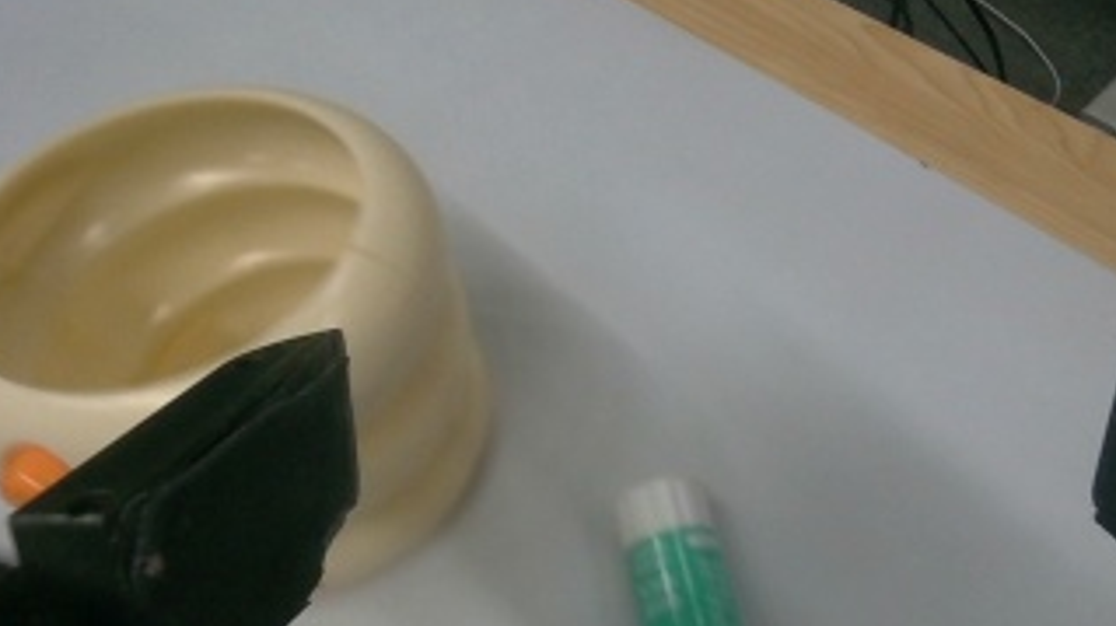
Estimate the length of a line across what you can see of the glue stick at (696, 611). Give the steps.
Actual span ~ 2.4 cm
Opposite edges: (640, 625), (735, 602)
Span in the image = sqrt((735 - 640)**2 + (625 - 602)**2) = 98 px
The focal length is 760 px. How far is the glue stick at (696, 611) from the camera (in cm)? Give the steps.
Depth = focal length * actual span / span in the image = 760 * 2.4 / 98 = 18.6 cm
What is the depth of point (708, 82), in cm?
33.0
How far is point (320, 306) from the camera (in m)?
0.141
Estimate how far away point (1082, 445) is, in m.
0.235
